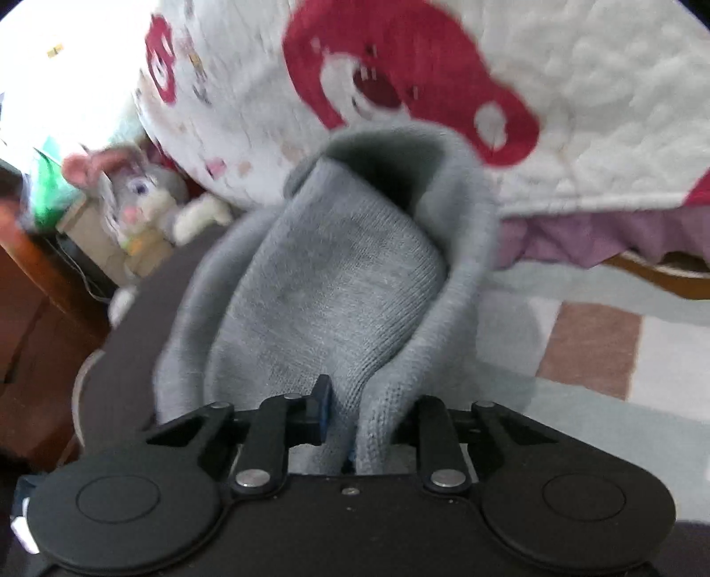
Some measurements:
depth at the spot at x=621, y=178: 6.5 inches
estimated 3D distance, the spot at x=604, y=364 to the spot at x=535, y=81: 7.7 inches
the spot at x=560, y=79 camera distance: 5.9 inches
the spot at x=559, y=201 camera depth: 8.5 inches
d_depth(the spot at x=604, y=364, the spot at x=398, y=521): 4.6 inches
